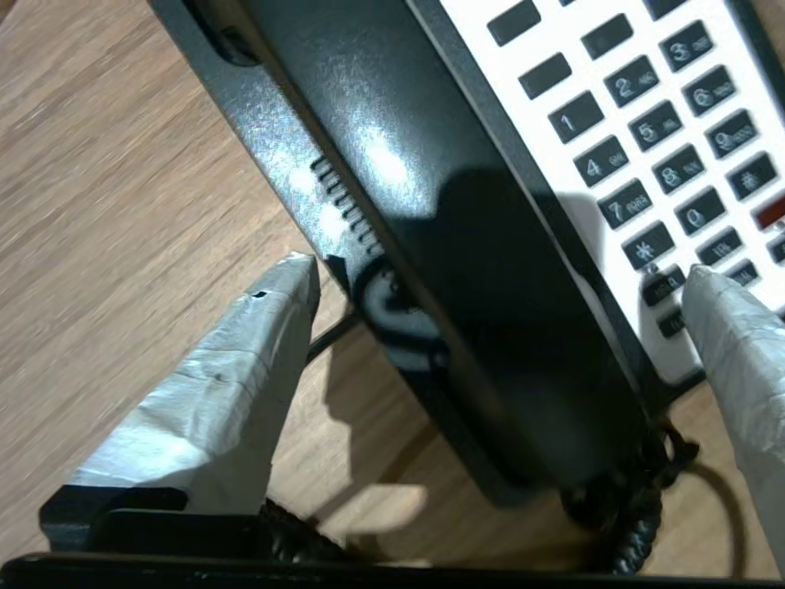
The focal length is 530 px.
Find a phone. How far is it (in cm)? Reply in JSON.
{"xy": [528, 152], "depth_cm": 15.2}
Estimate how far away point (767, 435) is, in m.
0.096
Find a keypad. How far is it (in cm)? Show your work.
Location: (659, 123)
Edge pixels: (635, 139), (676, 113)
Size in the image = sqrt((676 - 635)^2 + (139 - 113)^2) = 49 px
Actual size ≈ 1.4 cm
Depth = focal length * actual size / size in the image = 530 * 1.4 / 49 = 15.1 cm
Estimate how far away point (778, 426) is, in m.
0.094
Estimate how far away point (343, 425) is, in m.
0.203
